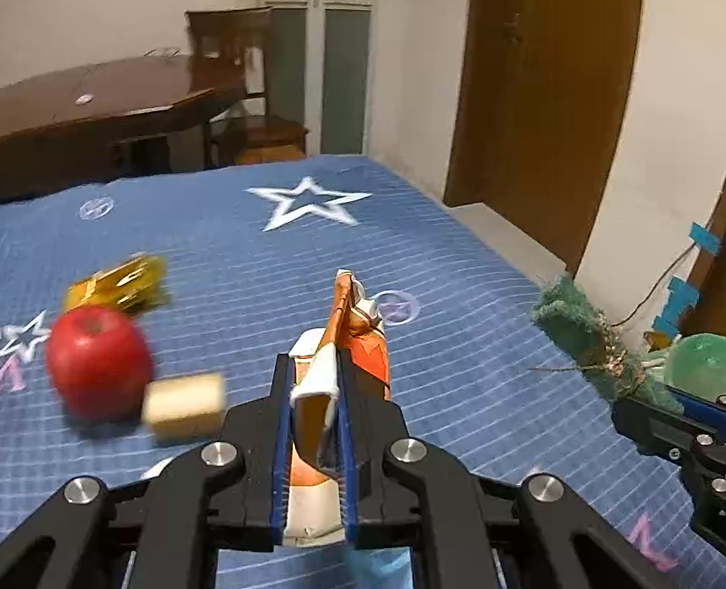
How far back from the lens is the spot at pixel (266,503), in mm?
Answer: 69 mm
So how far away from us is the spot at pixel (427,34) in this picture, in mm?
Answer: 2085 mm
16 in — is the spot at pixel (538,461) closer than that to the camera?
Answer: yes
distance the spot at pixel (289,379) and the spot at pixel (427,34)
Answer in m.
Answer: 2.460 m
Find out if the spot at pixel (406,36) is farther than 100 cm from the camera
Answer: yes
